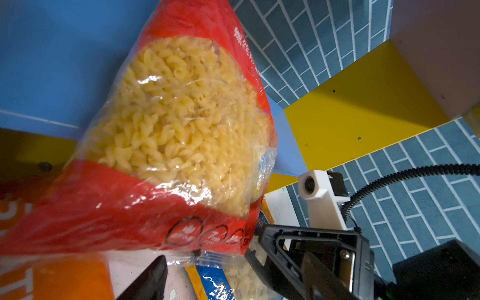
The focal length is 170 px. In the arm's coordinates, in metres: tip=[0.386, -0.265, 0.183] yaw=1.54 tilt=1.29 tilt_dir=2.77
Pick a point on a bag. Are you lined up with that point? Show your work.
Bag: at (160, 183)
Spot straight below the gripper: (113, 285)
Gap right in the image ≈ -0.049 m (as if seen from straight overhead; perspective puts the point's pixel right of the landing spot)
Gap up in the image ≈ 0.026 m
Image right, in the arm's axes = (cos(yaw), sin(yaw)) = (cos(1.54), sin(1.54)) = (0.031, 1.000)
Image up, in the arm's axes = (-sin(yaw), cos(yaw)) = (-1.000, 0.031)
Move = gap right * image right + gap up * image up = -0.049 * (0.031, 1.000) + 0.026 * (-1.000, 0.031) = (-0.028, -0.048) m
New position = tip + move = (0.386, -0.265) + (-0.028, -0.048) = (0.358, -0.313) m
Distance to move = sqrt((-0.028)^2 + (-0.048)^2) = 0.056 m
Lined up (within 0.02 m)? 0.056 >= 0.02, so no
